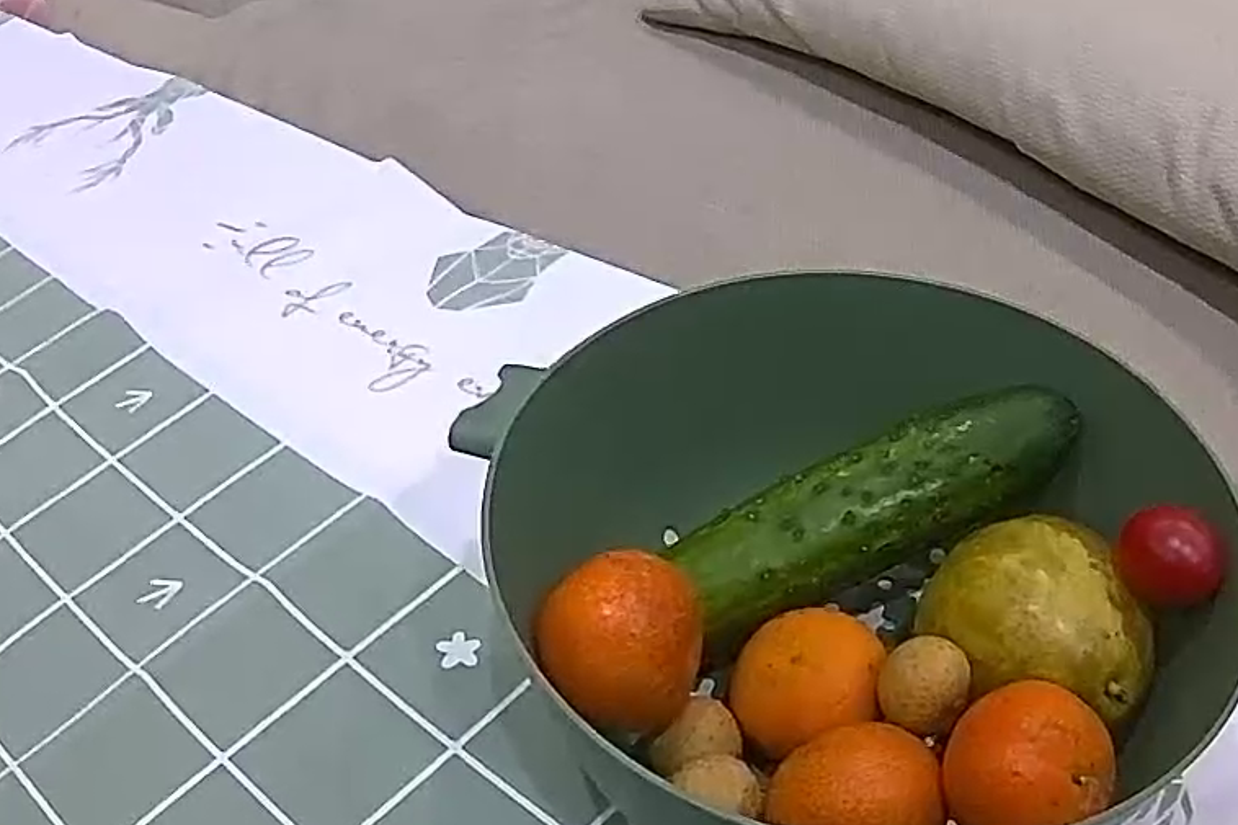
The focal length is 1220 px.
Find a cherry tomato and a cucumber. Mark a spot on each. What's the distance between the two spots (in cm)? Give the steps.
Cherry tomato: pixel (1163, 551), depth ≈ 28.7 cm
Cucumber: pixel (964, 463), depth ≈ 32.6 cm
Difference in the image plane ≈ 4.9 cm
Depth difference = 32.6 − 28.7 = 3.9 cm
Total distance = √(difference in the image plane² + depth difference²) = √(4.9² + 3.9²) = 6.3 cm
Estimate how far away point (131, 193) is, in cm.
56.4
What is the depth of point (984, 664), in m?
0.299
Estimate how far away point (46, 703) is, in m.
0.358
